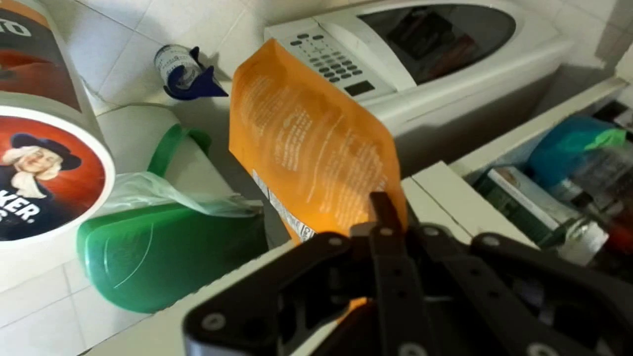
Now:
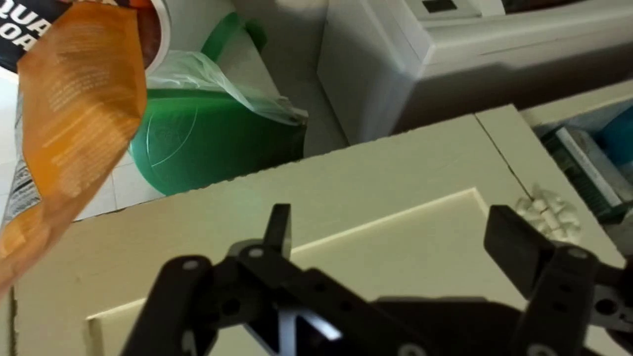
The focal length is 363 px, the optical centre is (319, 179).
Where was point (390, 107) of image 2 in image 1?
hidden
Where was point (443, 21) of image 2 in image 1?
[365, 101]
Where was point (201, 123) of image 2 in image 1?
[158, 236]
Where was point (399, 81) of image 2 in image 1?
hidden
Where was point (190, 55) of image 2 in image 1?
[137, 176]
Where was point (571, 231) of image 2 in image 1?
hidden
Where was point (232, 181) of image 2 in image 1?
[197, 294]
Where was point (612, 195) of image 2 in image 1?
[549, 220]
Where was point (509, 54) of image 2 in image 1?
[429, 115]
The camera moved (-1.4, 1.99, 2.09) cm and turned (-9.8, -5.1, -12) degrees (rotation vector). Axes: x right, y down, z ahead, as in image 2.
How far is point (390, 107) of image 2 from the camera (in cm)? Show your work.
Match in image 1: hidden, so can't triangulate
Estimated depth ≈ 47.4 cm
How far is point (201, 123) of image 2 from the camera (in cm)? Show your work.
Match in image 1: (158, 236)
Lens distortion: small
Corrected for the turn = (158, 236) rotated by (9.8, 5.1, 12) degrees = (194, 143)
Disparity in y = 143 - 123 = 20 px
Pixels from centre = 143 - 179 = -36 px
Depth = (focal length × move down - pixels from centre × move ahead) / disparity = (363 × 1.99 - (-36) × 2.09) / 20 = (722.37 - (-75.24)) / 20 = 797.61 / 20 = 39.9 cm
